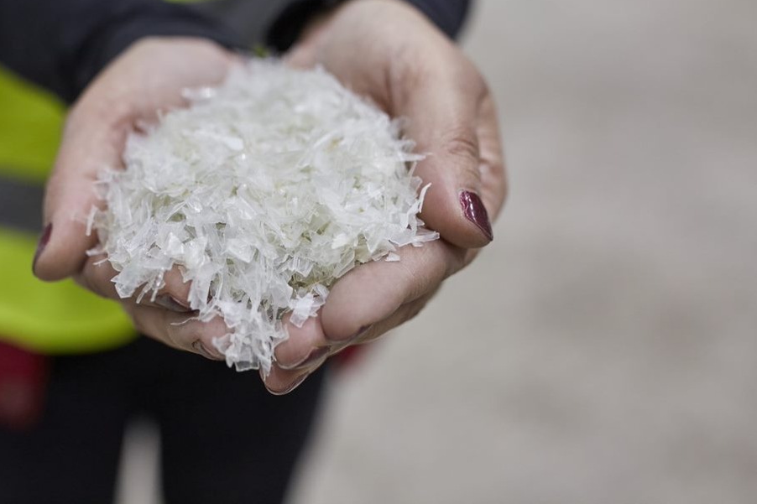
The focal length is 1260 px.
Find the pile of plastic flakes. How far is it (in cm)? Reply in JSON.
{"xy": [261, 202], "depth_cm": 44.3}
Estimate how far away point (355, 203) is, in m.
0.44
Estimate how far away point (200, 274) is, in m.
0.42
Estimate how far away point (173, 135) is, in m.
0.47
